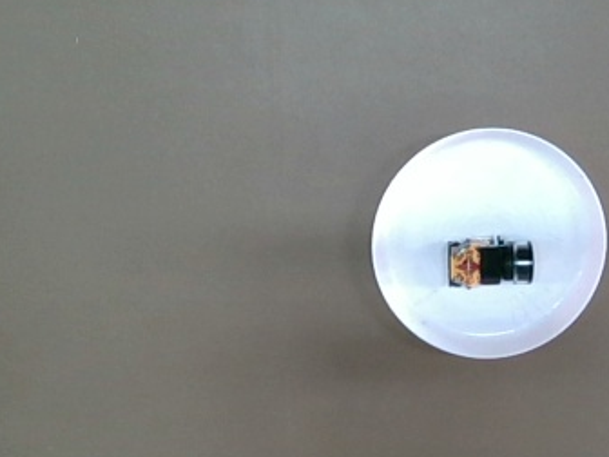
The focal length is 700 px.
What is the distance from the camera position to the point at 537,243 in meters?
0.552

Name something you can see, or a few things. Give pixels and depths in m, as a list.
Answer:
- switch (490, 265): 0.534 m

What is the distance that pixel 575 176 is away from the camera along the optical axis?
526mm

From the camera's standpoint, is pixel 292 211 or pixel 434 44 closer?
pixel 434 44

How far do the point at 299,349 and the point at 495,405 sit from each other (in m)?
0.174

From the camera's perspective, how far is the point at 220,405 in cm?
61.4

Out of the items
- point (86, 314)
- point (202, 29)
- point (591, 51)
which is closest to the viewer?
point (591, 51)

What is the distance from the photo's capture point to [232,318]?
0.600 m

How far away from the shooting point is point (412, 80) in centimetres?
54.9

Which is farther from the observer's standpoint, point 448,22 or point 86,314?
point 86,314

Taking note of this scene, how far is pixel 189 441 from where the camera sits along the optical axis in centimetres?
62.3

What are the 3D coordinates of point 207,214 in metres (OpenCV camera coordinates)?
(-0.077, -0.010, 0.589)

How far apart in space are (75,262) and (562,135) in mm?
412

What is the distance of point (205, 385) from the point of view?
0.612 meters

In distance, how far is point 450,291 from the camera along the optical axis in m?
0.568

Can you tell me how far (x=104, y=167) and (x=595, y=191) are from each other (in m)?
0.396

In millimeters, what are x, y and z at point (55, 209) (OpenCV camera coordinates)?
(-202, -15, 606)

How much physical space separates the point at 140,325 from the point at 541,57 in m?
0.394
